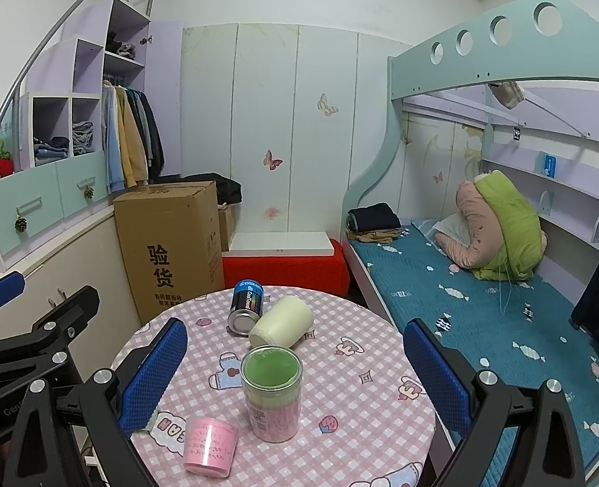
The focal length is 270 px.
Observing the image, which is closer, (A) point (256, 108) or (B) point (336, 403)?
(B) point (336, 403)

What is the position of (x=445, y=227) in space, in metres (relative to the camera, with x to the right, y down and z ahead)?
(0.919, -0.103, 1.524)

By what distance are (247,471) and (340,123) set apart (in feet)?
5.772

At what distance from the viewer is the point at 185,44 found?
1301 mm

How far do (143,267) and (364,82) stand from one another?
1689mm

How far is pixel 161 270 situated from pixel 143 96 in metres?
1.063

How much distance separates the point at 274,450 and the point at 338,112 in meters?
1.736

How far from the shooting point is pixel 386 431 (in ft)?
0.976

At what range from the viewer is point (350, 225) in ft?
5.543

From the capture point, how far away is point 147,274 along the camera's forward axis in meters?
1.146

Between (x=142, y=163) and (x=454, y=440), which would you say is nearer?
(x=454, y=440)

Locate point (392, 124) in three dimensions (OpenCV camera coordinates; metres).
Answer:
(0.619, -0.786, 1.602)

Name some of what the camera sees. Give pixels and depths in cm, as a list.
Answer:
- blue can (246, 307): 47.5 cm
- pink checked cloth (359, 421): 32.0 cm
- cream cup (281, 323): 43.5 cm
- pink cup (210, 446): 22.9 cm

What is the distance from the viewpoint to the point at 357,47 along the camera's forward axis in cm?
140.7

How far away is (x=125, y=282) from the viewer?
1133 millimetres

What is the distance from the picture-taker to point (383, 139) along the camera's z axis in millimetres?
1664

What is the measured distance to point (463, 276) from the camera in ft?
4.104

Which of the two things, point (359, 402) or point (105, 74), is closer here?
point (359, 402)
